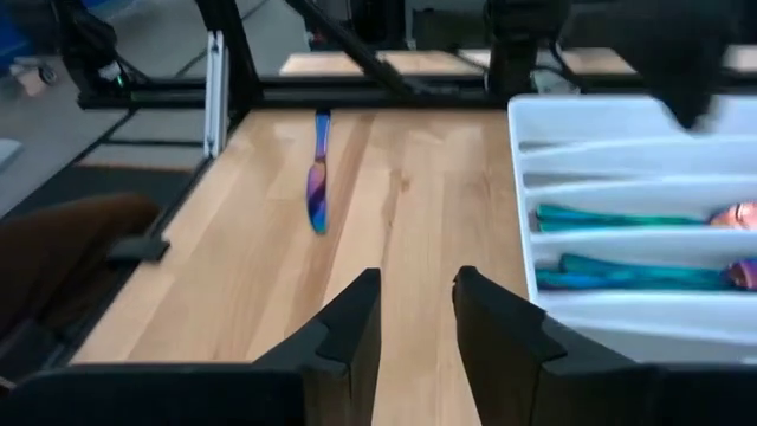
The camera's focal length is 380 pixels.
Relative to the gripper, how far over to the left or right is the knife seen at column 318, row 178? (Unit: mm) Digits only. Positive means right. -78
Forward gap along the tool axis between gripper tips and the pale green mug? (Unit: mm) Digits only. not in this picture
